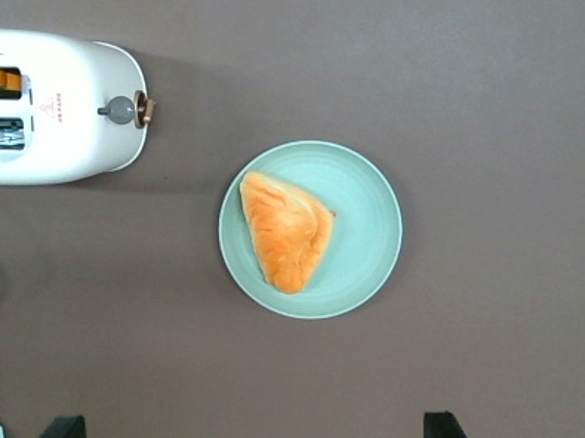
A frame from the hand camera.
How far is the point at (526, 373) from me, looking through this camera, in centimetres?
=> 66.5 centimetres
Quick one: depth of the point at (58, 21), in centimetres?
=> 60.8 centimetres
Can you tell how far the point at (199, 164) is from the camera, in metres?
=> 0.632 metres
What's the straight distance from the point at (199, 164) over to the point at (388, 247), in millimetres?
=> 228 millimetres
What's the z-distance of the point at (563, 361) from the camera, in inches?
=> 26.0 inches
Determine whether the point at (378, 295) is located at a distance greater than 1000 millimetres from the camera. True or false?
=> false
